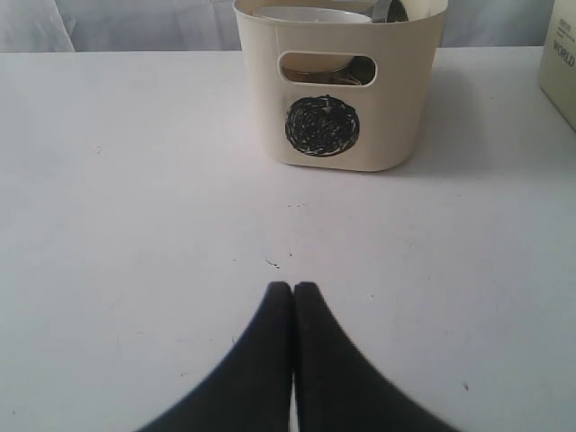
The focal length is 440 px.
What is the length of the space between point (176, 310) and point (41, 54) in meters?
0.598

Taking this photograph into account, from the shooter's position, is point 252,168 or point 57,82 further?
point 57,82

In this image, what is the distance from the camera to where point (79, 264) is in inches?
13.52

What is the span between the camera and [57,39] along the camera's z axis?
2.523ft

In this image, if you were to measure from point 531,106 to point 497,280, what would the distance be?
0.285 metres

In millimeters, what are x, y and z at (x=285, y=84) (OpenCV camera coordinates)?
(-1, -94, 371)

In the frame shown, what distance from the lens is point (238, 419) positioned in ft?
0.200

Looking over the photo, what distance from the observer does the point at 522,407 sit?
0.244m

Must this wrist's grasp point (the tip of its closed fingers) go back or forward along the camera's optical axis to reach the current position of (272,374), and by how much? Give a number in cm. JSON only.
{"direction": "back", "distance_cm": 4.5}

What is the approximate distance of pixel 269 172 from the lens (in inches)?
16.97

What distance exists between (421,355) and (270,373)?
224mm

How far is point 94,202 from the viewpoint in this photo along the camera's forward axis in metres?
0.405

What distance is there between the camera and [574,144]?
44.7 cm

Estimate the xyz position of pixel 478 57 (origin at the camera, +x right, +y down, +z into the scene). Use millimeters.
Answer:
(270, -196, 630)

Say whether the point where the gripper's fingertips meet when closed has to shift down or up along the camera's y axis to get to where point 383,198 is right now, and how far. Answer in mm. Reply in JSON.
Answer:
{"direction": "up", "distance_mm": 30}

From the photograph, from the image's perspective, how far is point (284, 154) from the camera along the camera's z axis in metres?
0.426

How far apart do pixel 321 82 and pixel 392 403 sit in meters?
0.342

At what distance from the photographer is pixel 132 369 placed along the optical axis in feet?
0.892

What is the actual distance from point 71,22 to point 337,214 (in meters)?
0.630

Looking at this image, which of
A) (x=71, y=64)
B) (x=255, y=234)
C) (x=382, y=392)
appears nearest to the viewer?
(x=382, y=392)

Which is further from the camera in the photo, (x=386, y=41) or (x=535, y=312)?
(x=386, y=41)

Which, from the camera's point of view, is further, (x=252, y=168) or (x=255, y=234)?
(x=252, y=168)

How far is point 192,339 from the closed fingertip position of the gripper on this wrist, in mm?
188

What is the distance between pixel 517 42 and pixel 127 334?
68.3 centimetres

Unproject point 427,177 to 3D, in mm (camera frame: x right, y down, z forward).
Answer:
(130, -17, 412)

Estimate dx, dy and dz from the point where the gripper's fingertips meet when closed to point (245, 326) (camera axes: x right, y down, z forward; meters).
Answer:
(-0.029, 0.054, 0.172)

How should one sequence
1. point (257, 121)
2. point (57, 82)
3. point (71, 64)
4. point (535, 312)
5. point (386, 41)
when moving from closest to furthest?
point (535, 312)
point (386, 41)
point (257, 121)
point (57, 82)
point (71, 64)
